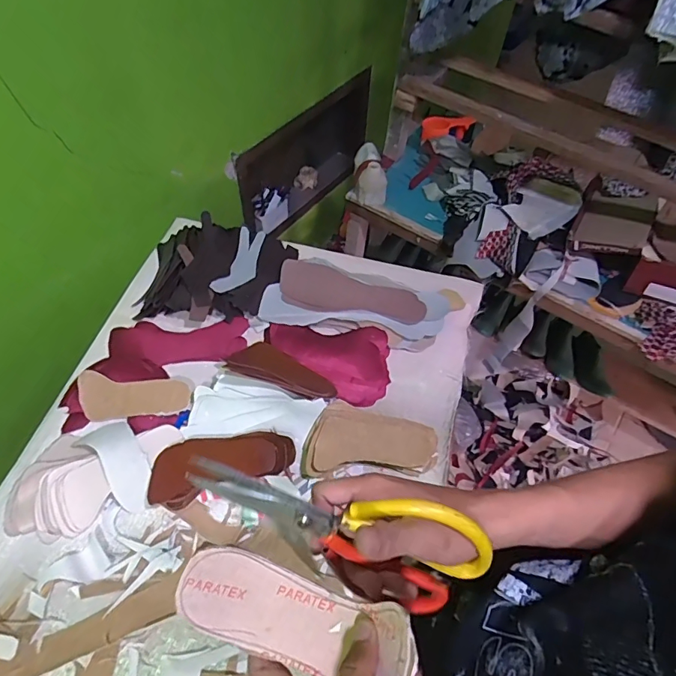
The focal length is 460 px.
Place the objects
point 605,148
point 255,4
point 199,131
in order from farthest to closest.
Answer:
point 199,131 > point 255,4 > point 605,148

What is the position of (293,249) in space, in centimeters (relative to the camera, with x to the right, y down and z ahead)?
(-8.3, -16.3, 86.2)

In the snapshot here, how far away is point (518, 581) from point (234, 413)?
456 millimetres

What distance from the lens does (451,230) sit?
1.113m

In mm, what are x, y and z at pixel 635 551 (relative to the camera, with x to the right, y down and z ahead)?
(193, 139, 301)

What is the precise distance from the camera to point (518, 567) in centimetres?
36.5

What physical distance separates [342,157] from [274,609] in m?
1.733

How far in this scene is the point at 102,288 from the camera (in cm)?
114.8

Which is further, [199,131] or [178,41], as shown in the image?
[199,131]

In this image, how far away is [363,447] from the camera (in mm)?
647

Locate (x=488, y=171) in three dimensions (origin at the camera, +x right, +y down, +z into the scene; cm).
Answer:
(37.3, -41.4, 115.2)

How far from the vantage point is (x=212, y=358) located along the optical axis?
77.6 cm

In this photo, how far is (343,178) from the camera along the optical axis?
1.691m

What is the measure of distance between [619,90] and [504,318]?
2.068 ft

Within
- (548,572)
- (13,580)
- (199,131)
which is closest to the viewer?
(548,572)

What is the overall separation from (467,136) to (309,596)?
1.319m

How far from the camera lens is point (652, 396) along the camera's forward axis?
133.5 cm

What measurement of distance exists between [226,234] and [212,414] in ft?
1.099

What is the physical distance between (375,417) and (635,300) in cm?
69.7

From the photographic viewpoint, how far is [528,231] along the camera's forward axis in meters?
1.022

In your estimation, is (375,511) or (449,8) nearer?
(375,511)

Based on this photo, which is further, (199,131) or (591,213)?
(199,131)

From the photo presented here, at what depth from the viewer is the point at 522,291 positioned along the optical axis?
105.9 centimetres
